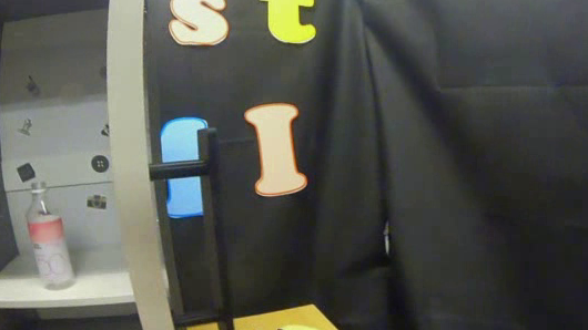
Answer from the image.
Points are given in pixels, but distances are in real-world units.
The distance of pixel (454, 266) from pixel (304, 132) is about 65.6 cm.
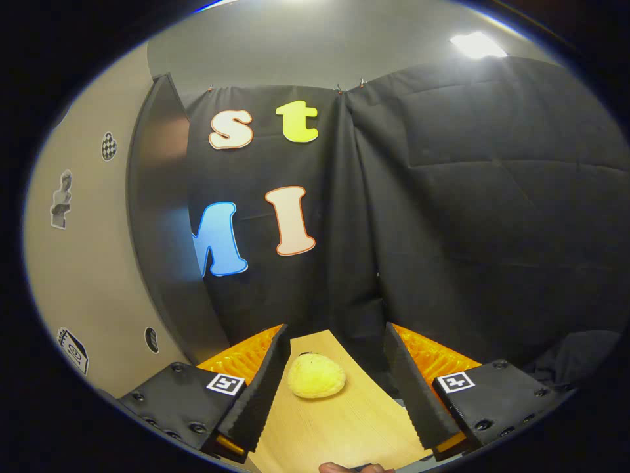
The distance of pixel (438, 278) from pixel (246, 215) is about 78.1 cm.
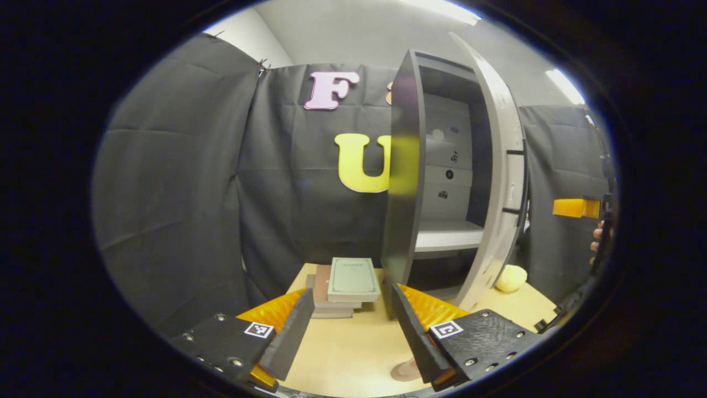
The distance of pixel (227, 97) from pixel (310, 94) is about 47.9 cm.
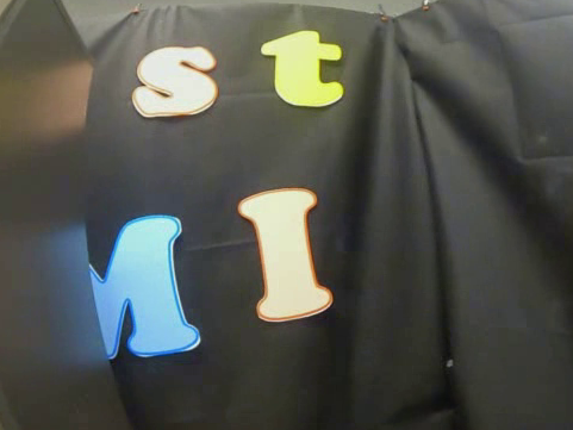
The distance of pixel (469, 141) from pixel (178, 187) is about 62.0 cm.
